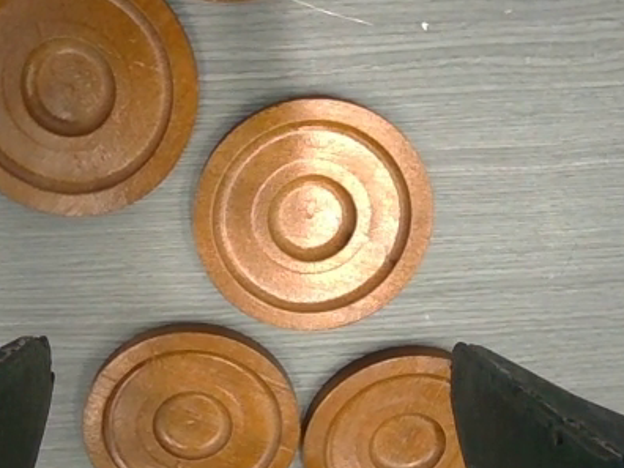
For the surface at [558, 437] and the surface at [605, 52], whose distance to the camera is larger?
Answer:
the surface at [605, 52]
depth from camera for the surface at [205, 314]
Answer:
33.0 cm
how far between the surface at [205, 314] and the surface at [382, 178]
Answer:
10.7 cm
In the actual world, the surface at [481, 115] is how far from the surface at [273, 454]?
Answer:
19.6 cm
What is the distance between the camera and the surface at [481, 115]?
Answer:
31.8 cm
